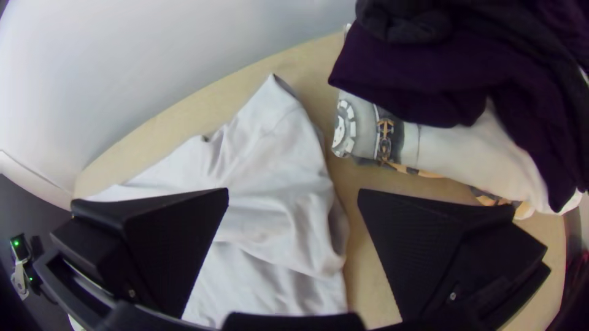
Prompt: ok so the pale printed garment at (448, 153) and the surface at (327, 121), which one is further away from the camera in this shot
Answer in a sentence.
Response: Ranking the pale printed garment at (448, 153) and the surface at (327, 121) by depth, the farther comes out as the surface at (327, 121).

Prompt: Guess how far the surface at (412, 104) is from the lens. Tell me briefly.
Response: The depth of the surface at (412, 104) is 5.0 inches.

Prompt: In this image, which is closer: the surface at (384, 235) or the surface at (216, 248)? Answer in a sentence.
Response: Of the surface at (384, 235) and the surface at (216, 248), the lower depth value goes to the surface at (384, 235).

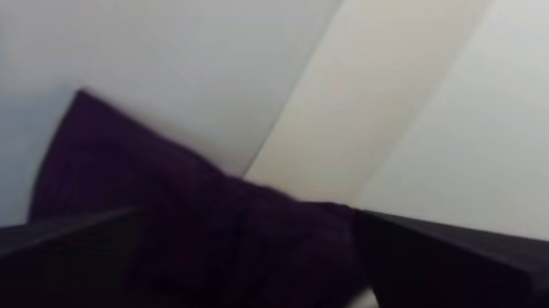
Prompt: ok so the surface at (23, 174) and the surface at (341, 3), which one is further away from the camera in this shot
Answer in a sentence.
Response: Ranking the surface at (23, 174) and the surface at (341, 3) by depth, the farther comes out as the surface at (341, 3).

Prompt: Guess how far the surface at (392, 206) is from the lens. Tell me briefly.
Response: The depth of the surface at (392, 206) is 54.3 inches.

Prompt: In this image, which is closer: the surface at (227, 143) or the surface at (175, 64)? Answer in a sentence.
Response: Of the surface at (227, 143) and the surface at (175, 64), the lower depth value goes to the surface at (175, 64).

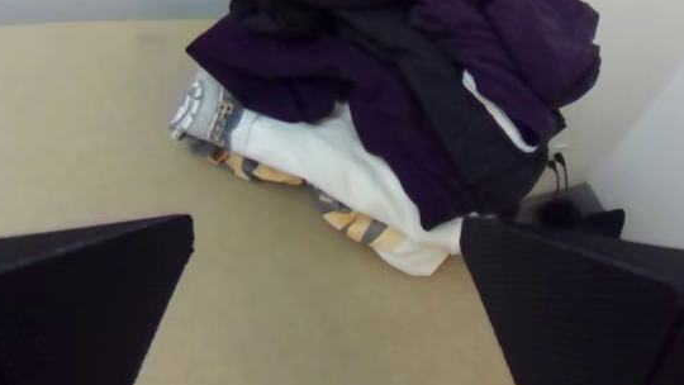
Prompt: ok so the rumpled dark purple garment at (494, 3) and the surface at (417, 356), which one is further away from the camera in this shot
Answer in a sentence.
Response: Ranking the rumpled dark purple garment at (494, 3) and the surface at (417, 356) by depth, the farther comes out as the surface at (417, 356).

Prompt: Guess how far the surface at (10, 91) is from the lens. Tell me briefly.
Response: The depth of the surface at (10, 91) is 13.7 inches.

